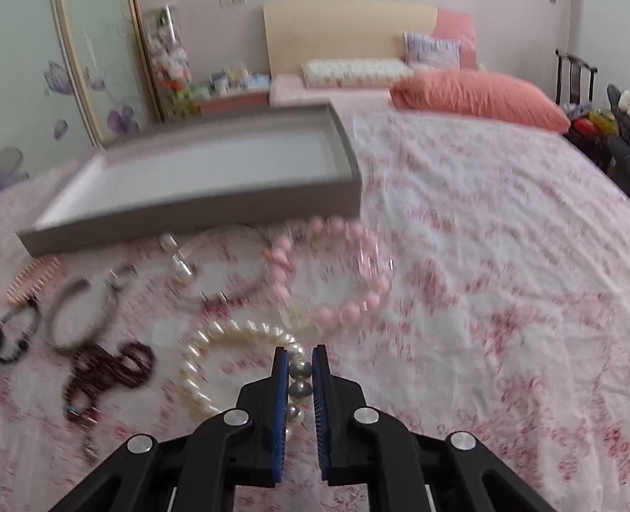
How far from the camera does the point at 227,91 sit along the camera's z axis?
5.683 feet

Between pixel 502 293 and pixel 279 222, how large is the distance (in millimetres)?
158

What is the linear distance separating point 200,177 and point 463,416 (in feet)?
0.957

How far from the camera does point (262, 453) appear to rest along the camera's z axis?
6.0cm

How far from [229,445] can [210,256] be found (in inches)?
6.35

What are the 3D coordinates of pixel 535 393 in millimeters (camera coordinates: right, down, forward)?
(113, 66, 118)

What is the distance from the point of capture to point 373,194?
0.818 ft

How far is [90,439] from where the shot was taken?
0.110 m

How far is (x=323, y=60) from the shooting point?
1.803 meters

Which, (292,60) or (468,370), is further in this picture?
(292,60)

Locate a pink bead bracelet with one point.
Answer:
[332, 273]

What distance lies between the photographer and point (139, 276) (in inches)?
7.70

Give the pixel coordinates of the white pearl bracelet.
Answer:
(220, 339)

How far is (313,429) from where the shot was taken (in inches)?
4.74

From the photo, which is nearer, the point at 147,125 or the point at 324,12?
the point at 324,12

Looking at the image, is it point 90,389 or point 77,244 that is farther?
point 77,244

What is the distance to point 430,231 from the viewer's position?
0.701 feet

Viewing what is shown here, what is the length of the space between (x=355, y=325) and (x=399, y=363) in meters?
0.031

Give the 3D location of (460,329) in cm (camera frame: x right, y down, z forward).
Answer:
(7.9, 3.8, 15.2)
